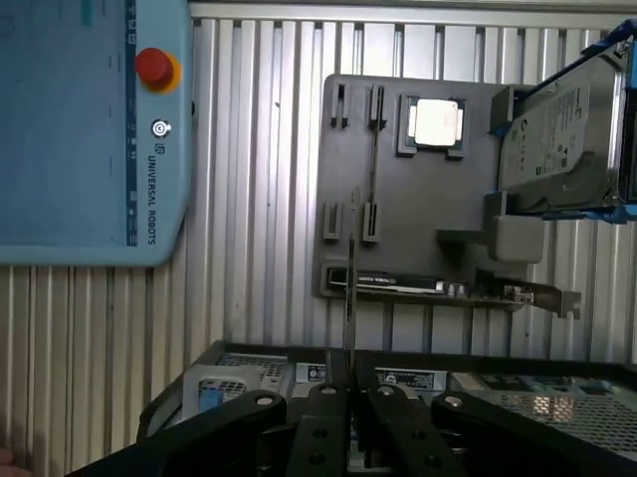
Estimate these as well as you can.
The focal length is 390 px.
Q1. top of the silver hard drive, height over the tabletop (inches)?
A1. approx. 6.1in

